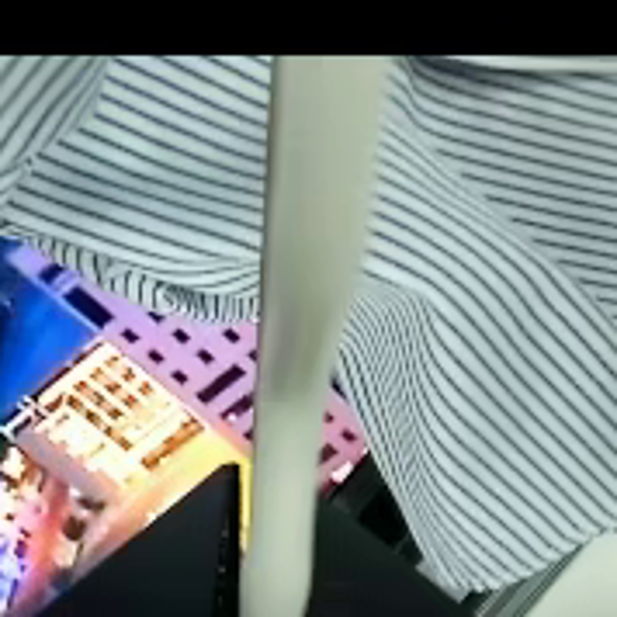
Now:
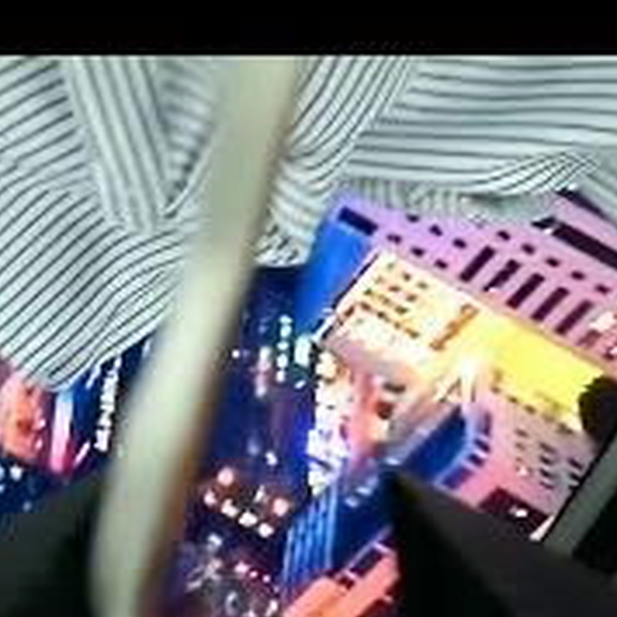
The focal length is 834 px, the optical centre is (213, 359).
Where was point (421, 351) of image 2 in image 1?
[130, 466]
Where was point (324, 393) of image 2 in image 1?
[5, 498]
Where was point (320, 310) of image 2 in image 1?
[18, 397]
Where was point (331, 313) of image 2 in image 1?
[30, 403]
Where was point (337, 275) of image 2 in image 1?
[47, 360]
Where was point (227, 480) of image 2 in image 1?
out of view
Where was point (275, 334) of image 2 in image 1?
out of view
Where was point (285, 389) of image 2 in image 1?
out of view
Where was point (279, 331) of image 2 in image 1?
out of view
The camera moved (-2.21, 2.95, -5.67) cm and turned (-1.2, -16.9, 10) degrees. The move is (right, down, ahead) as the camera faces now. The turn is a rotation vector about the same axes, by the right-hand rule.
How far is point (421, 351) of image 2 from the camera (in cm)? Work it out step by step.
In image 1: (130, 466)
Lens distortion: small
Without the rotation = (130, 466) rotated by (1.2, 16.9, -10) degrees = (396, 441)
Parallax in y = 441 - 351 = 90 px
Pixels from centre = 441 - 359 = 82 px
Depth = (focal length * move down - pixels from centre * move ahead) / parallax = (834 * 2.95 - 82 * (-5.67)) / 90 = (2460.3 - (-464.94)) / 90 = 2925.24 / 90 = 32.5 cm
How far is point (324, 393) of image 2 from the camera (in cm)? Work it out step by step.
In image 1: (5, 498)
Lens distortion: small
Without the rotation = (5, 498) rotated by (1.2, 16.9, -10) degrees = (279, 489)
Parallax in y = 489 - 393 = 96 px
Pixels from centre = 489 - 359 = 130 px
Depth = (focal length * move down - pixels from centre * move ahead) / parallax = (834 * 2.95 - 130 * (-5.67)) / 96 = (2460.3 - (-737.1)) / 96 = 3197.4 / 96 = 33.3 cm
